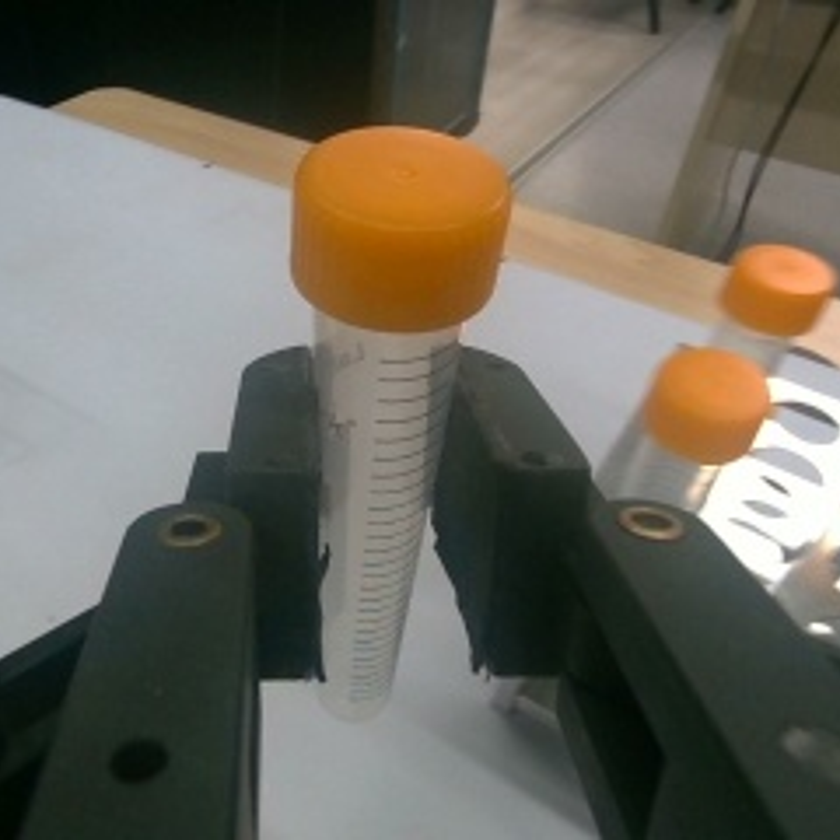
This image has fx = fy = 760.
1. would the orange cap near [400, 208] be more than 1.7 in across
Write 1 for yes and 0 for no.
0
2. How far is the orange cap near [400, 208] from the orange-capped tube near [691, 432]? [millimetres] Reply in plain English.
In the real scene, the orange cap near [400, 208] and the orange-capped tube near [691, 432] are separated by 94 mm, point to point.
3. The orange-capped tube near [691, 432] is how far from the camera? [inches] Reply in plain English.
The range from the camera to the orange-capped tube near [691, 432] is 5.2 in.
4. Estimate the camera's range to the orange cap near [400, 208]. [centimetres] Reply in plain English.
Looking through the camera, the orange cap near [400, 208] is about 6.2 cm away.
